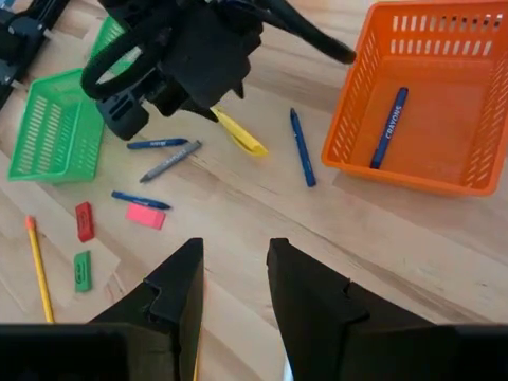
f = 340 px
Q: in the tool frame, how should the end effector translate to align with the blue pen at pixel (401,98), in inches? Count right and up as positive.
[6.5, 1.1]
How far should the hand move laterally to line up with the green eraser at pixel (84,269), in inches? Positive means right.
-6.3
How deep is the red eraser at pixel (84,210) relative to the fingertips, in the gripper's pointing direction, in inches?
12.3
does the gripper need to shift left to line up with the red eraser at pixel (84,210)
Yes
For the fingers to point straight at the orange bin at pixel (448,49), how much horizontal and vertical travel is needed, in inches? Use signs: + is right and up.
[7.9, 2.7]
quick check: the pink eraser at pixel (142,215) left or right of the tool tip
left
How far above or below the gripper's pointing line is the green eraser at pixel (84,269) in the wrist camera image, in inches? Count up as positive.
-7.0
